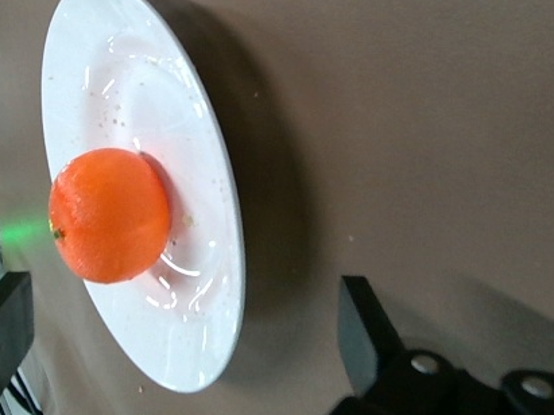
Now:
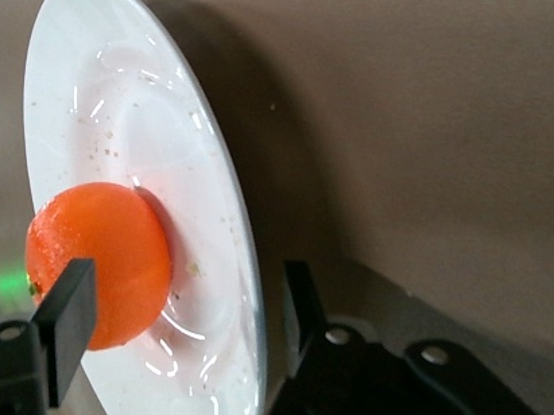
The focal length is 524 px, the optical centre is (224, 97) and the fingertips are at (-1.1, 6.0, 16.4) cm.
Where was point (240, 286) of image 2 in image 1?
[226, 234]
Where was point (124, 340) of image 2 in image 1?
[131, 275]
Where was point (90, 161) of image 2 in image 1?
[100, 128]
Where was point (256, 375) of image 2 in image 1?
[237, 303]
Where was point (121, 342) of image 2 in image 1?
[129, 277]
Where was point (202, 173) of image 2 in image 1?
[198, 143]
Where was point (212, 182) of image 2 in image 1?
[206, 151]
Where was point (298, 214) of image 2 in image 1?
[273, 180]
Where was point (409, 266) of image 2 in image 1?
[357, 222]
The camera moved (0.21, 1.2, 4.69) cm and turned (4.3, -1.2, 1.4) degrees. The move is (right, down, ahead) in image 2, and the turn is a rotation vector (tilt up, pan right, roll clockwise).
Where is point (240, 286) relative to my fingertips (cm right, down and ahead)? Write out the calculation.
Same point in image 1: (226, 234)
Lens distortion: small, but there's too little parallax to triangulate reliably
Depth by eye ≈ 15.6 cm
Right of the camera = (x - centre x) · depth / focal length = (240 - 224) · 15.6 / 524 = 0.5 cm
Down from the camera = (y - centre y) · depth / focal length = (286 - 97) · 15.6 / 524 = 5.6 cm
Offset = (right, down, depth) - fingertips = (0.5, 5.6, 15.6) - (-1.1, 6.0, 16.4) = (1.6, -0.4, -0.8) cm
Would the fingertips close on that exact spot? yes
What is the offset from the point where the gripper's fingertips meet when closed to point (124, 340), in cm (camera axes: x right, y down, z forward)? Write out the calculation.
Same point in image 1: (131, 275)
Lens distortion: small
With the camera's turn undone = (131, 275) rotated by (-4.3, 1.2, -1.4) degrees = (145, 322)
Disparity in x = 145 - 124 = 21 px
Pixels from centre = 145 - 224 = -79 px
Depth = (focal length · move right - pixels from centre · move ahead) / disparity = (524 · 0.21 - (-79) · 4.69) / 21 = (110.04 - (-370.51)) / 21 = 480.55 / 21 = 22.9 cm
Right of the camera = (x - centre x) · depth / focal length = (124 - 224) · 22.9 / 524 = -4.4 cm
Down from the camera = (y - centre y) · depth / focal length = (340 - 97) · 22.9 / 524 = 10.6 cm
Offset = (right, down, depth) - fingertips = (-4.4, 10.6, 22.9) - (-1.1, 6.0, 16.4) = (-3.3, 4.6, 6.5) cm
Would the fingertips close on that exact spot? no
